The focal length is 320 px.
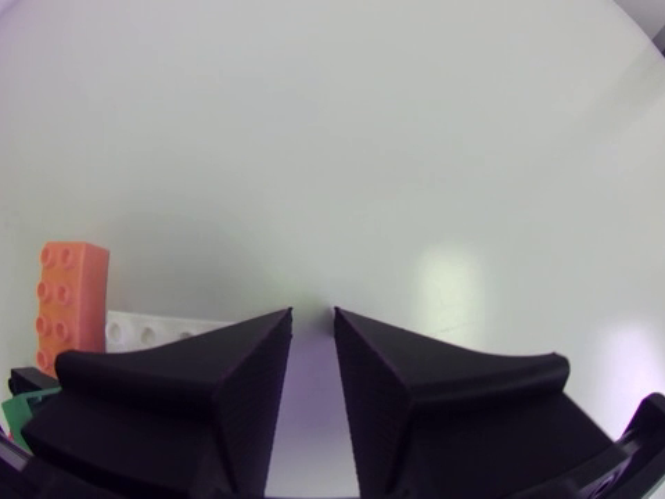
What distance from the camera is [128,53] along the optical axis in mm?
145

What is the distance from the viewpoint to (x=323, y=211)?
0.124 meters

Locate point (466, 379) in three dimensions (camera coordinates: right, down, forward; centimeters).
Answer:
(2.4, 2.4, 5.0)

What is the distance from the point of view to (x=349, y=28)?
0.473ft

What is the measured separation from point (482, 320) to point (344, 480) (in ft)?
0.282

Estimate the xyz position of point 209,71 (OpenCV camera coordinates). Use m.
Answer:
(-0.064, -0.094, 0.139)

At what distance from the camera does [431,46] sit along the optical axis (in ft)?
0.466

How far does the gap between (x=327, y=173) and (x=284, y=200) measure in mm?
21

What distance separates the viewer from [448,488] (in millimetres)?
35

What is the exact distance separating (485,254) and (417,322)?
40 millimetres

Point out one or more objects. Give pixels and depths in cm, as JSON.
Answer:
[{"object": "white brick", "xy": [164, 333], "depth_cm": 9.5}]

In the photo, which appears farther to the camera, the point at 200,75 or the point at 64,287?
the point at 200,75

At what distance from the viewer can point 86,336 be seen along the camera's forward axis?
9.7 centimetres

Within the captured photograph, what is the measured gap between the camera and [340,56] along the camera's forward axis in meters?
0.140

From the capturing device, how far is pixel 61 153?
0.431 ft

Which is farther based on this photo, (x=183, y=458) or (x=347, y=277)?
(x=347, y=277)

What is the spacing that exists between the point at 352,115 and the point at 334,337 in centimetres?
9.5
